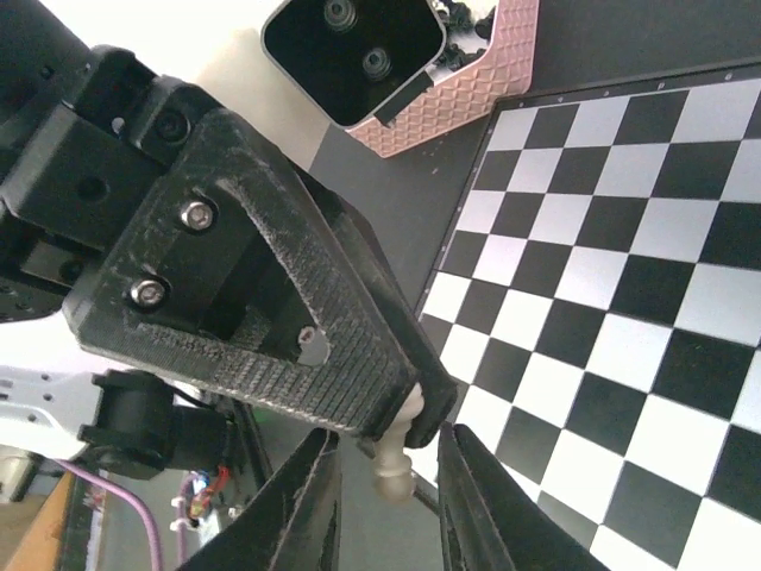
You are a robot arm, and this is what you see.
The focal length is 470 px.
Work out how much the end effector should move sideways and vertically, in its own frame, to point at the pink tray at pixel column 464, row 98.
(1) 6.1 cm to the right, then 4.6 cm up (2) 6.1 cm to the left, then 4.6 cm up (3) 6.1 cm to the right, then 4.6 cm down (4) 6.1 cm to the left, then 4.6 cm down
(1)
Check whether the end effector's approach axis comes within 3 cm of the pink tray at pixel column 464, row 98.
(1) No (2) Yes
(1)
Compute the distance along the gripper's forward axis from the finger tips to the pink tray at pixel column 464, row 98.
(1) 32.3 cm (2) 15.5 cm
(1)
